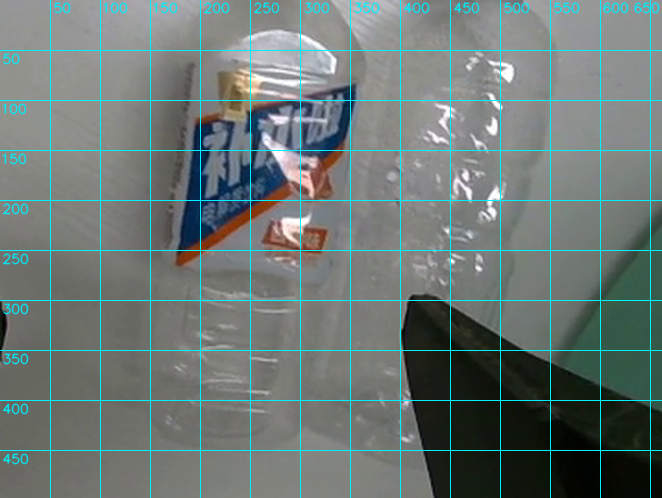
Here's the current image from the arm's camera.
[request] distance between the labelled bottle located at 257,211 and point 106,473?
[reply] Around 15.7 centimetres.
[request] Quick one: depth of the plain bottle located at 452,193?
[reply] Around 32.6 centimetres.
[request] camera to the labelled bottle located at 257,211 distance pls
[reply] Around 24.4 centimetres.
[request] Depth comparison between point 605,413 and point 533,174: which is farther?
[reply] Point 533,174.
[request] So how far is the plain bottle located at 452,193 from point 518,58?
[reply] Around 6.2 centimetres.
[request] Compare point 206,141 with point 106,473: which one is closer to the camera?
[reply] Point 206,141.
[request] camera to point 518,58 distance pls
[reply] Around 30.2 centimetres.
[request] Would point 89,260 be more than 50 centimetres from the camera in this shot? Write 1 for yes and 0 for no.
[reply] 0
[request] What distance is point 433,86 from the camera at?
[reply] Around 31.0 centimetres.
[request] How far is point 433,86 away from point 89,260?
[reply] Around 16.2 centimetres.
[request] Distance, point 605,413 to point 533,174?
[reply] Around 25.4 centimetres.
